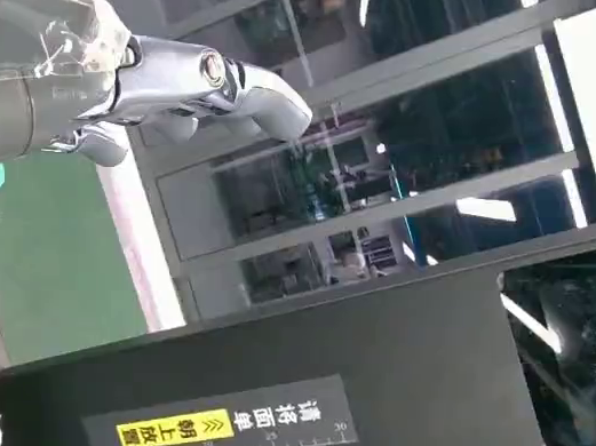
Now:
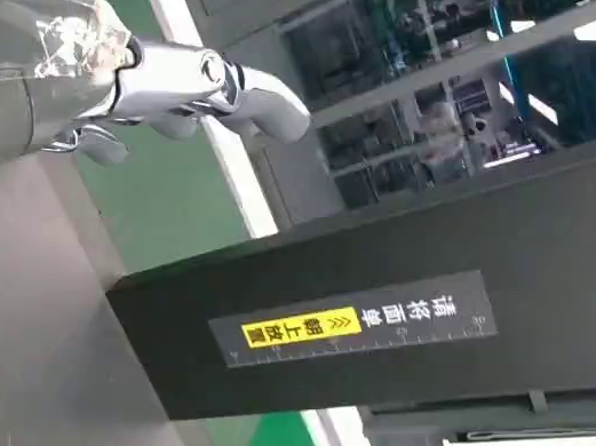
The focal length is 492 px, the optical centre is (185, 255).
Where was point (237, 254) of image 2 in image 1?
[118, 348]
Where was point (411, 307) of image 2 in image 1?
[279, 411]
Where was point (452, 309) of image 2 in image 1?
[316, 414]
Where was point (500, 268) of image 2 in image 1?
[357, 374]
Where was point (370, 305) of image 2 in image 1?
[241, 408]
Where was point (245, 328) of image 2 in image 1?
[120, 429]
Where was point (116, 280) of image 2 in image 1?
out of view
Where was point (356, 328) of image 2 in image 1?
[228, 432]
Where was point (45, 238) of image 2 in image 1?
out of view
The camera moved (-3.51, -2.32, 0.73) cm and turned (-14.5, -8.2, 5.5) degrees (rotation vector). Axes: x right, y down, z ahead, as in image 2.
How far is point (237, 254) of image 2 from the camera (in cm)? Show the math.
Match in image 1: (118, 348)
Lens distortion: small
With the camera's turn undone = (118, 348) rotated by (14.5, 8.2, -5.5) degrees = (193, 225)
Shift in x = 193 - 237 = -44 px
Pixels from centre = 193 - 185 = 8 px
Depth = (focal length * move right - pixels from centre * move ahead) / shift = (492 * (-3.51) - 8 * 0.73) / (-44) = (-1726.92 - 5.84) / (-44) = -1732.76 / (-44) = 39.4 cm
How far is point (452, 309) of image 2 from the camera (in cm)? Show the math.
Match in image 1: (316, 414)
Lens distortion: small
With the camera's turn undone = (316, 414) rotated by (14.5, 8.2, -5.5) degrees = (396, 272)
Shift in x = 396 - 452 = -56 px
Pixels from centre = 396 - 185 = 211 px
Depth = (focal length * move right - pixels from centre * move ahead) / shift = (492 * (-3.51) - 211 * 0.73) / (-56) = (-1726.92 - 154.03) / (-56) = -1880.95 / (-56) = 33.6 cm
